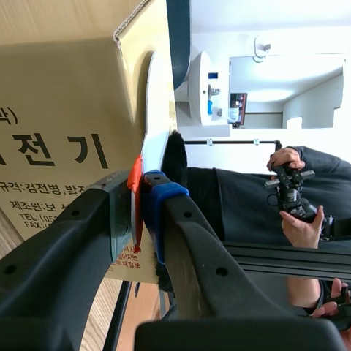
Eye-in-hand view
Is the wall at [294, 28] or is the spot at pixel [264, 123] the farther one from the camera? Answer: the spot at pixel [264, 123]
does the spot at pixel [98, 228] sit closer to the lens than the spot at pixel [129, 335] does
Write 1 for yes and 0 for no. Answer: 1
I'd like the distance from the camera to the spot at pixel [194, 33]. [meters] Round it. Answer: approx. 2.3 m
For this image, is the spot at pixel [185, 273] less than 0.17 m away from the camera? Write 1 for yes and 0 for no. Answer: 1
I'd like the distance from the camera to the spot at pixel [339, 18]. [meters] Round it. Answer: approx. 2.0 m
How much distance separates the camera from the spot at pixel [345, 195]? [meters] Round it. Answer: approx. 0.9 m
How far is the wall at [294, 28] located from the spot at pixel [339, 18]? [meters] Round it. Answer: approx. 0.3 m
how far is the spot at pixel [345, 195] from the spot at pixel [194, 33] in real life
[meters] Round it. Answer: approx. 1.9 m
